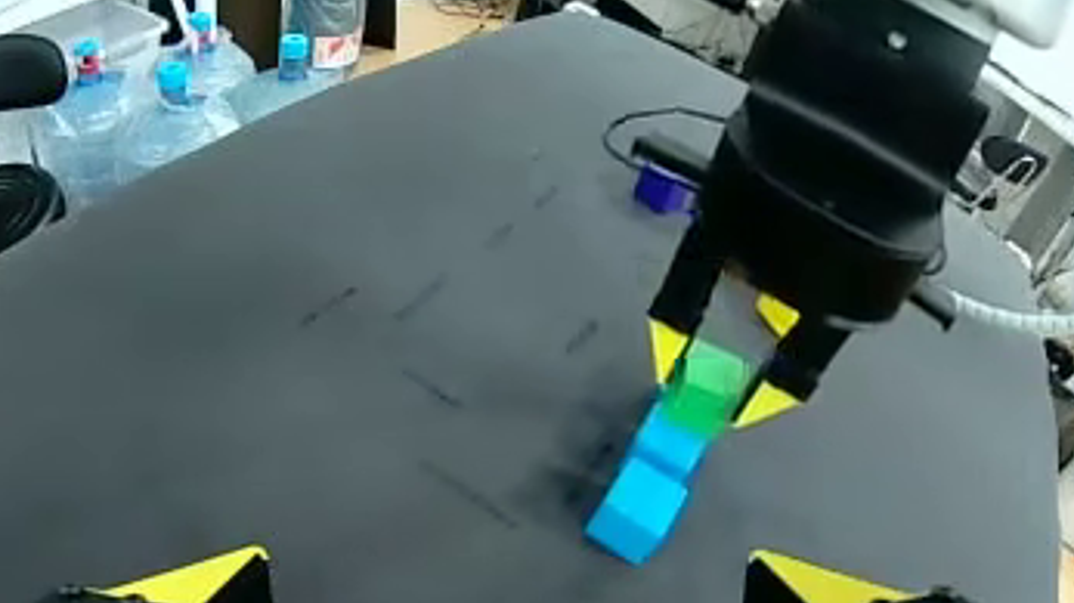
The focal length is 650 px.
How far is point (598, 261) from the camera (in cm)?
42.4
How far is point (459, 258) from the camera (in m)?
0.397
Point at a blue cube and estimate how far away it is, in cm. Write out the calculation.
Position in the image: (639, 511)
Edges: (614, 550), (661, 474)
Apparent size = √((661 - 614)² + (550 - 474)²) = 89 px
Actual size ≈ 3.9 cm
Depth = focal length · actual size / apparent size = 650 · 3.9 / 89 = 28.5 cm
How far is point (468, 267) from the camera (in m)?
0.392
